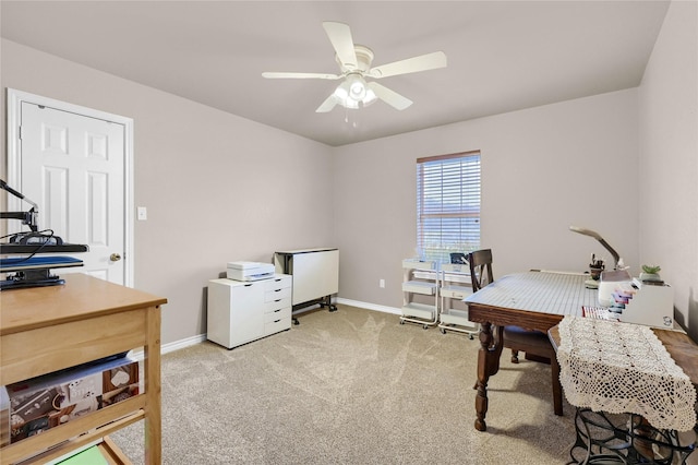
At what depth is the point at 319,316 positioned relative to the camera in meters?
4.06

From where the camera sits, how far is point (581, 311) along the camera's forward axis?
150cm

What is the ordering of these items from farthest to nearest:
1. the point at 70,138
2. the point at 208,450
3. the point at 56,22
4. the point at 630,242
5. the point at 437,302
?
the point at 437,302 → the point at 630,242 → the point at 70,138 → the point at 56,22 → the point at 208,450

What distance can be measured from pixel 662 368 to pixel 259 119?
376 centimetres

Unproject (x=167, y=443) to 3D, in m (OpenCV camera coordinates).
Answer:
(-0.97, 1.13, 1.66)

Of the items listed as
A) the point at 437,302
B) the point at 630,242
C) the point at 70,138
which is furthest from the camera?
the point at 437,302

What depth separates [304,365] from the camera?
2.61m

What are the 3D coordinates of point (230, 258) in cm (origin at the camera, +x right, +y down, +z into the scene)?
(-133, 29, 346)

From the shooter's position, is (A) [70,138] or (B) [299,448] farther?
(A) [70,138]

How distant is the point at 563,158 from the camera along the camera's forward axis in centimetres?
310

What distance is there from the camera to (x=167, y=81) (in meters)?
2.68

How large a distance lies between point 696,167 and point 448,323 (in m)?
2.45

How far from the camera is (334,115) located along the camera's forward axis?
11.3ft

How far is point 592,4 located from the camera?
1757mm

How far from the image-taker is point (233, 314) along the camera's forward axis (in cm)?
296

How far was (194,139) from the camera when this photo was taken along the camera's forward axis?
3.12m

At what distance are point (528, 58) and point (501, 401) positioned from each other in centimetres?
245

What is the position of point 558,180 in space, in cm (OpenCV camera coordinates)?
(212, -52, 313)

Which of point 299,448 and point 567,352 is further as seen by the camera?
point 299,448

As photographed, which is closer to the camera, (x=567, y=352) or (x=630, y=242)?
(x=567, y=352)

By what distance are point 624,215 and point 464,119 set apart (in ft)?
5.99

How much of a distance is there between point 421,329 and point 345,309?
1235 millimetres

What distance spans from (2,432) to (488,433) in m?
2.02
